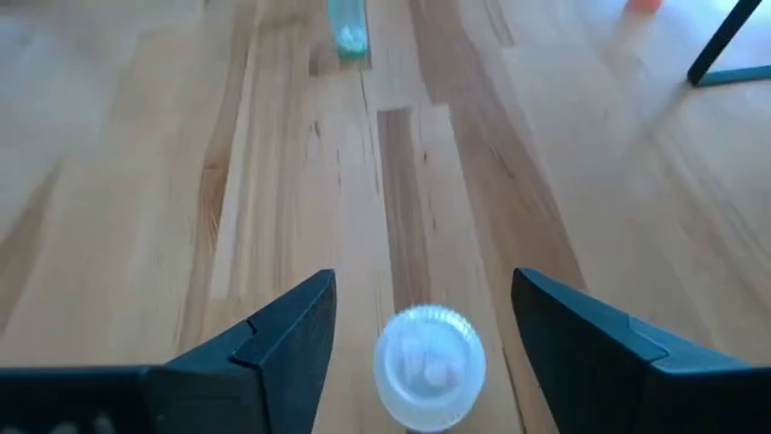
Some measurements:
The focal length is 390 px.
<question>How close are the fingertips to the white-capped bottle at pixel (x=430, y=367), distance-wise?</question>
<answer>roughly 0.9 inches</answer>
